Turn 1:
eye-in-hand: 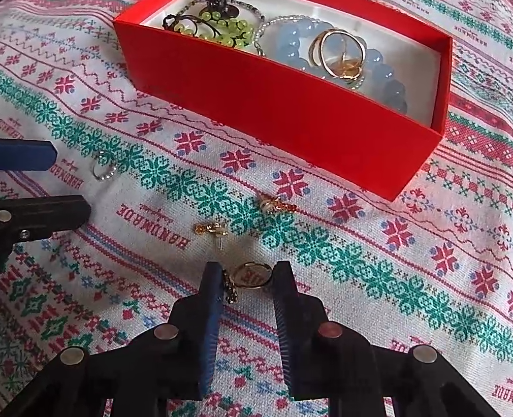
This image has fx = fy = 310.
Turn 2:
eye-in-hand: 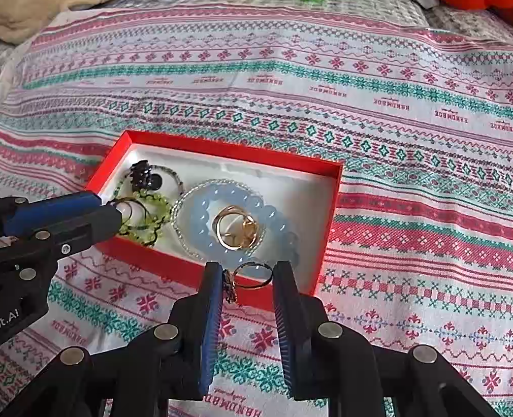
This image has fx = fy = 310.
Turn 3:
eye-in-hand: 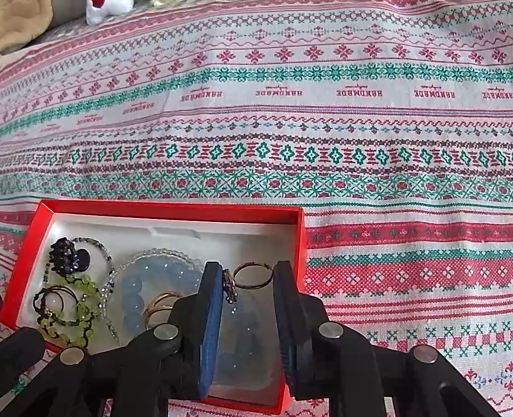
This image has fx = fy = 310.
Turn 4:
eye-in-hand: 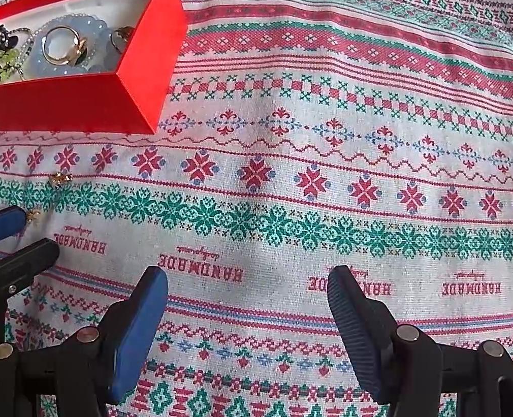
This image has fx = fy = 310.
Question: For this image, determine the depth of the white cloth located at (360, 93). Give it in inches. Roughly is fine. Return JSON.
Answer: {"answer_in": 7}

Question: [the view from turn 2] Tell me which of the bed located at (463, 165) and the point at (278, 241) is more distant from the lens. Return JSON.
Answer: {"answer": "bed located at (463, 165)"}

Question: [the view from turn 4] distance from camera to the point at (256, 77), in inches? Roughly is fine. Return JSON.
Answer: {"answer_in": 7}

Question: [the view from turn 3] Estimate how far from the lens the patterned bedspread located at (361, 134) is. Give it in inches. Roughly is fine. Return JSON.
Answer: {"answer_in": 9}

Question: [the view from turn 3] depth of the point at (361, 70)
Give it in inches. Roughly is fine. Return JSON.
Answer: {"answer_in": 10}

